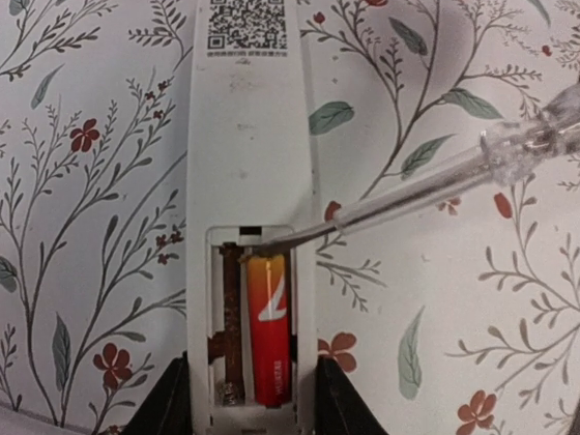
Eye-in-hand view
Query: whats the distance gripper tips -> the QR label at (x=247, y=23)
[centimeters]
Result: about 11.0 centimeters
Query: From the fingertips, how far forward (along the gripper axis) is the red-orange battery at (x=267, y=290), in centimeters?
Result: about 0.9 centimeters
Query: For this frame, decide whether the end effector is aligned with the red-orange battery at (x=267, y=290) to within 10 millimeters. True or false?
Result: false
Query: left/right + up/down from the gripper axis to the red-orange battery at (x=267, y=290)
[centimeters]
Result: right: 0.4 centimeters / up: 2.5 centimeters
